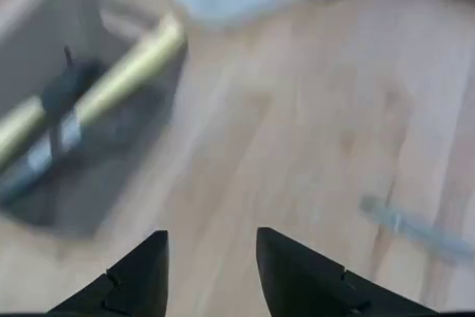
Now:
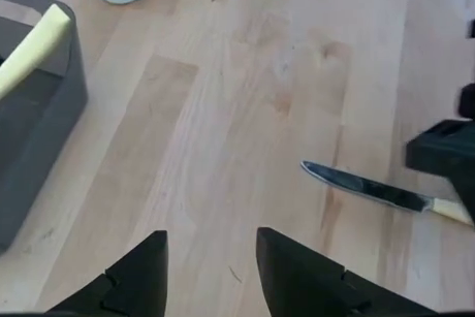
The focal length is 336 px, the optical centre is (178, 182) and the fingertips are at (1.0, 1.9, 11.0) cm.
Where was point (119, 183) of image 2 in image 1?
[192, 195]
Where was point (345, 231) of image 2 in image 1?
[391, 268]
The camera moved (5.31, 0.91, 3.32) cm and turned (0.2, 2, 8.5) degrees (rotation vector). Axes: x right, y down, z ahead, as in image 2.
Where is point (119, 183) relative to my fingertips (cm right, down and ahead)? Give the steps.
Match in image 1: (192, 195)
Lens distortion: small
Without the rotation = (192, 195) rotated by (-0.2, -2, -8.5) degrees = (182, 195)
Disparity in x = 182 - 119 = 63 px
Pixels from centre = 182 - 178 = 4 px
Depth = (focal length · move right - pixels from centre · move ahead) / disparity = (336 · 5.31 - 4 · 3.32) / 63 = (1784.16 - 13.28) / 63 = 1770.88 / 63 = 28.1 cm
Right of the camera = (x - centre x) · depth / focal length = (119 - 178) · 28.1 / 336 = -4.9 cm
Down from the camera = (y - centre y) · depth / focal length = (183 - 182) · 28.1 / 336 = 0.1 cm
Offset = (right, down, depth) - fingertips = (-4.9, 0.1, 28.1) - (1.0, 1.9, 11.0) = (-5.9, -1.8, 17.1) cm
Would the fingertips close on that exact spot? no
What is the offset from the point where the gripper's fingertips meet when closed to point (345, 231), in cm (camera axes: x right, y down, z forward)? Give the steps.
Match in image 1: (391, 268)
Lens distortion: small
Without the rotation = (391, 268) rotated by (-0.2, -2, -8.5) degrees = (385, 236)
Disparity in x = 385 - 345 = 40 px
Pixels from centre = 385 - 178 = 207 px
Depth = (focal length · move right - pixels from centre · move ahead) / disparity = (336 · 5.31 - 207 · 3.32) / 40 = (1784.16 - 687.24) / 40 = 1096.92 / 40 = 27.4 cm
Right of the camera ≈ 13.7 cm
Down from the camera ≈ 4.1 cm
Offset = (right, down, depth) - fingertips = (13.7, 4.1, 27.4) - (1.0, 1.9, 11.0) = (12.7, 2.2, 16.4) cm
Would the fingertips close on that exact spot? no
